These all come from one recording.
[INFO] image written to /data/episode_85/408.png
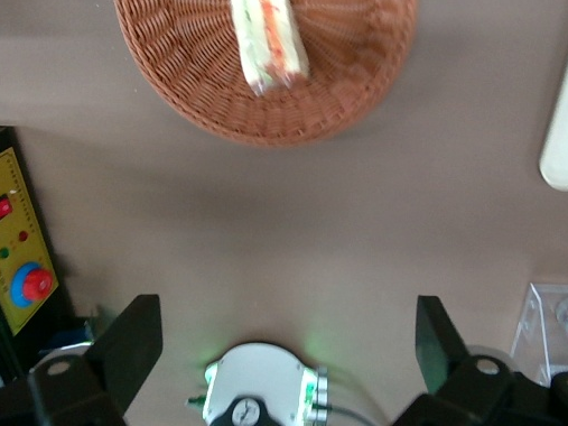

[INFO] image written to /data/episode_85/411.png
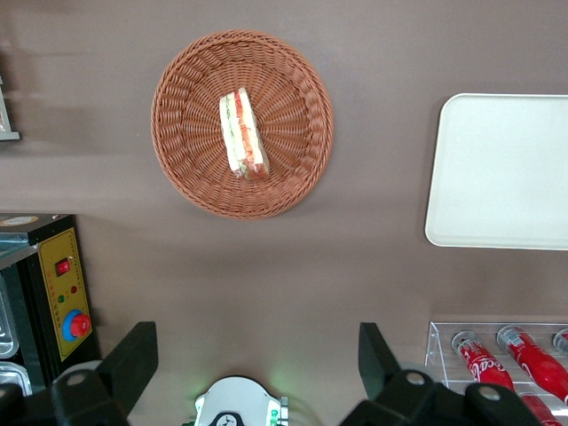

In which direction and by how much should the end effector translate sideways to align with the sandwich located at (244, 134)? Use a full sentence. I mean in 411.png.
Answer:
Taken left-right from the claw, the sandwich located at (244, 134) is located 0.047 metres to the left.
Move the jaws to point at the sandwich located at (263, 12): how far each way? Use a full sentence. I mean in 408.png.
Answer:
For the TCP to aim directly at the sandwich located at (263, 12), the required in-plane correction is 0.040 metres to the left and 0.146 metres up.
